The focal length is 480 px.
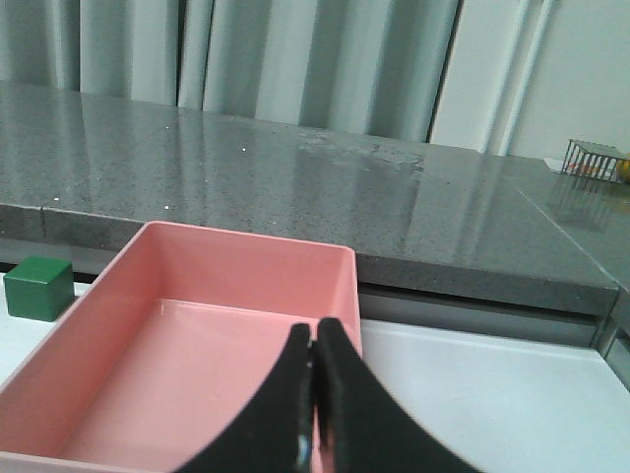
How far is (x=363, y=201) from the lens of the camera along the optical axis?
2.406ft

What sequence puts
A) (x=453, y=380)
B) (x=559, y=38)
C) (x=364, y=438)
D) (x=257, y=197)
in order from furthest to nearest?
1. (x=559, y=38)
2. (x=257, y=197)
3. (x=453, y=380)
4. (x=364, y=438)

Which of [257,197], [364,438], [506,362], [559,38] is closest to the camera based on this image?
[364,438]

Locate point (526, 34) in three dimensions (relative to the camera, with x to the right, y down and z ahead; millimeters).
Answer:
(450, -414, 1055)

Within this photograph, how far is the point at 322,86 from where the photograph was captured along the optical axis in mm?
1197

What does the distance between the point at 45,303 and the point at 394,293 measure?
1.306ft

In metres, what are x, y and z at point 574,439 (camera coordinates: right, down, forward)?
(0.247, 0.207, 0.470)

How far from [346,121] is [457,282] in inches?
28.51

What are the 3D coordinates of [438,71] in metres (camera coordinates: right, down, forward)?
(0.281, -0.362, 1.135)

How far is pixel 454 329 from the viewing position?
616 millimetres

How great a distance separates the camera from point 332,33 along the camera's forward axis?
1.150 m

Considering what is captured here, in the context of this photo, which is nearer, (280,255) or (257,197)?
(280,255)

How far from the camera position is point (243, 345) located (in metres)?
0.530

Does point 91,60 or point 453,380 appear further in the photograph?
point 91,60

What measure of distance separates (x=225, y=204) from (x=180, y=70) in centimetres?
64.5

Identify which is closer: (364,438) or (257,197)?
(364,438)

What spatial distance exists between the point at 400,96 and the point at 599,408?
856 millimetres

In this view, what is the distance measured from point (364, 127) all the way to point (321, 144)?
214mm

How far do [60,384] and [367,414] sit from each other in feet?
1.245

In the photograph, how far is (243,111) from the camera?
3.988 feet

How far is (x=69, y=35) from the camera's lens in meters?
1.121

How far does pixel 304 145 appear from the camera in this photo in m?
1.007

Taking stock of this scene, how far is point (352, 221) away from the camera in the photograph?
658mm
